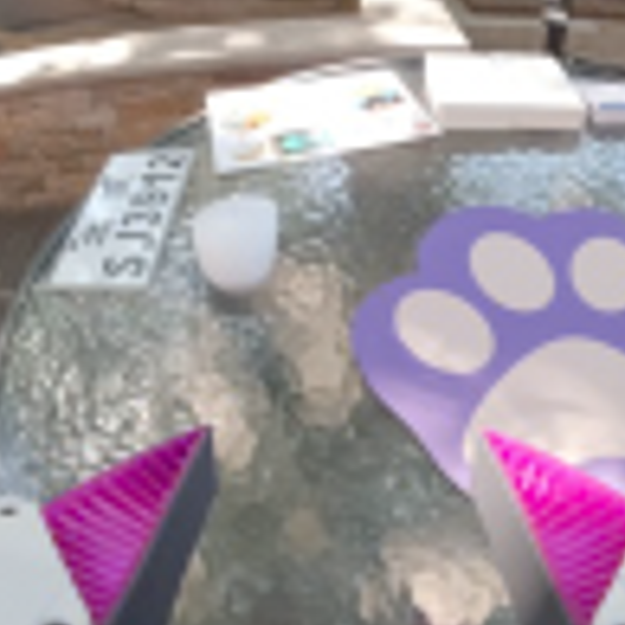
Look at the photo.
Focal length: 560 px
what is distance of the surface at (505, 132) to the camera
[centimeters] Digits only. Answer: 49.5
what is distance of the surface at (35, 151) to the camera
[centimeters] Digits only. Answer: 152.5
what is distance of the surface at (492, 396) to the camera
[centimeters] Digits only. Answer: 31.2
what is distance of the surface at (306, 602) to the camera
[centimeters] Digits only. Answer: 24.4
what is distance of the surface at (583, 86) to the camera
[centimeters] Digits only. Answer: 52.5
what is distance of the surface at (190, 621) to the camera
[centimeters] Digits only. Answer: 23.8
